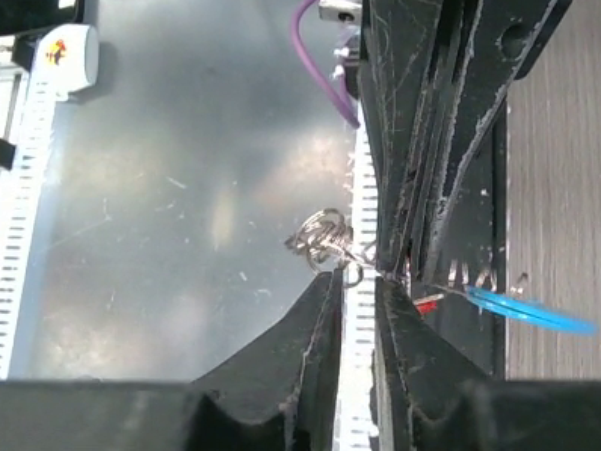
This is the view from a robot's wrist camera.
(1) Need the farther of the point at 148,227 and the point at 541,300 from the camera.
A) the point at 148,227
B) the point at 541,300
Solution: A) the point at 148,227
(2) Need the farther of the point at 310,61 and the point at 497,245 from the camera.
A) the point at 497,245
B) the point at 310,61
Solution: B) the point at 310,61
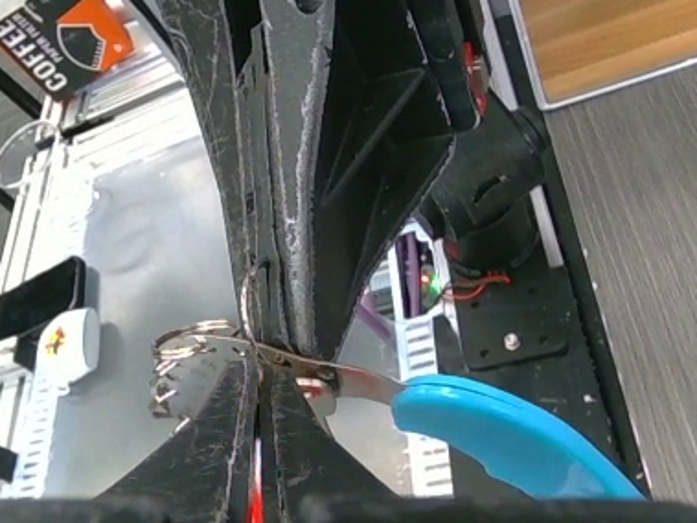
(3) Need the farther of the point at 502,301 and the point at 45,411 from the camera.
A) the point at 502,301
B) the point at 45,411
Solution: B) the point at 45,411
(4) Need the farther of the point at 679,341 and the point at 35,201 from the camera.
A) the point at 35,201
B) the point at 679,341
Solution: A) the point at 35,201
